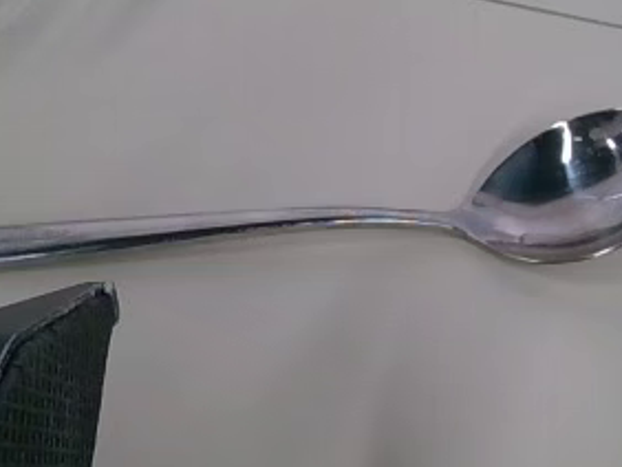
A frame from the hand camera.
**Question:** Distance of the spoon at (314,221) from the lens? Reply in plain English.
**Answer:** Around 20.2 cm.

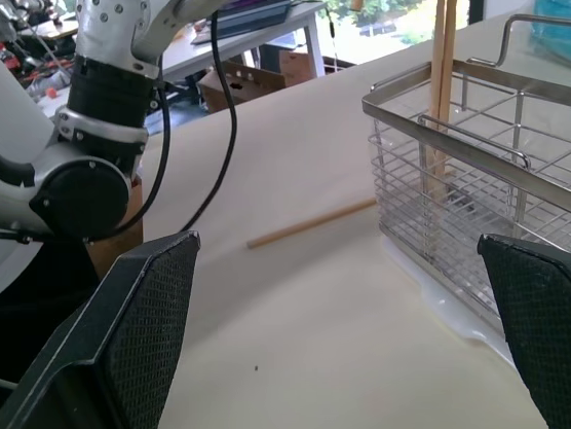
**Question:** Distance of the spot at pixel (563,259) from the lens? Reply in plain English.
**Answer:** Around 7.5 cm.

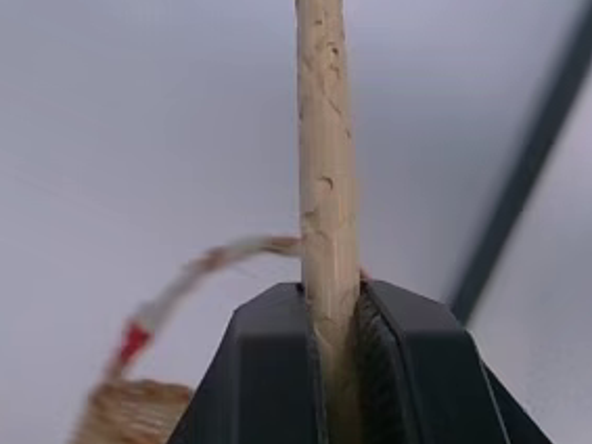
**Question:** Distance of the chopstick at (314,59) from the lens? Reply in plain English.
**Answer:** Around 10.6 cm.

